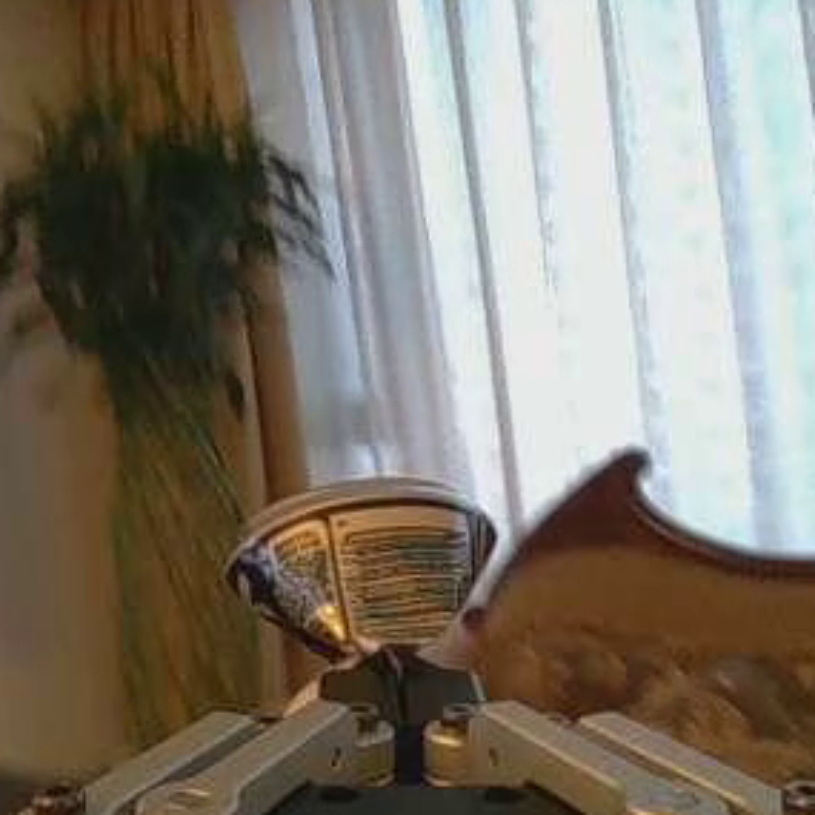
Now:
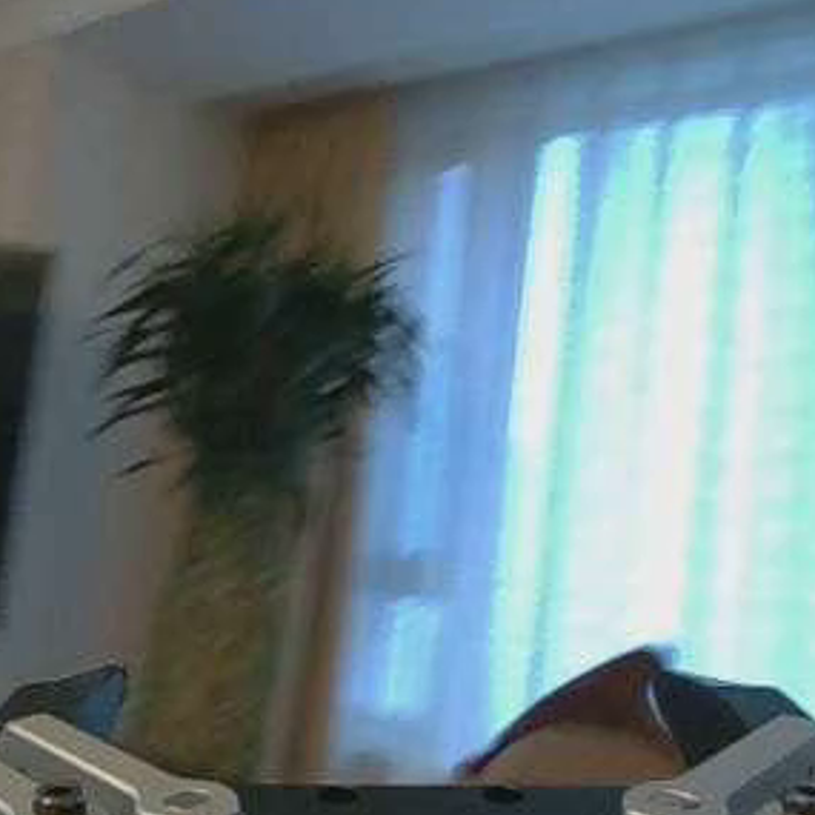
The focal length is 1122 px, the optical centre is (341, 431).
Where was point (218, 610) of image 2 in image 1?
[174, 521]
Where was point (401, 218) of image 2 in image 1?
[257, 56]
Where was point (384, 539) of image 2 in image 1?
[322, 393]
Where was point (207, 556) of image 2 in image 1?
[147, 469]
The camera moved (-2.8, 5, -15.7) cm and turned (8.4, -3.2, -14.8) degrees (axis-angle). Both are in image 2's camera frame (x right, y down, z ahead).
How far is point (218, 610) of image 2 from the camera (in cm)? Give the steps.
Match in image 1: (174, 521)
Lens distortion: small
Corrected for the turn = (174, 521) rotated by (-8.4, 3.2, 14.8) degrees = (195, 648)
Parallax in y = 648 − 610 = 38 px
Pixels from centre = 648 − 431 = 217 px
Depth = (focal length × move down − pixels from centre × move ahead) / parallax = (1122 × 5 − 217 × (-15.7)) / 38 = (5610 − (-3406.9)) / 38 = 9016.9 / 38 = 237.3 cm
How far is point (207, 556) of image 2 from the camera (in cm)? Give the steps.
Match in image 1: (147, 469)
Lens distortion: small
Corrected for the turn = (147, 469) rotated by (-8.4, 3.2, 14.8) degrees = (184, 589)
Parallax in y = 589 − 556 = 33 px
Pixels from centre = 589 − 431 = 158 px
Depth = (focal length × move down − pixels from centre × move ahead) / parallax = (1122 × 5 − 158 × (-15.7)) / 33 = (5610 − (-2480.6)) / 33 = 8090.6 / 33 = 245.2 cm
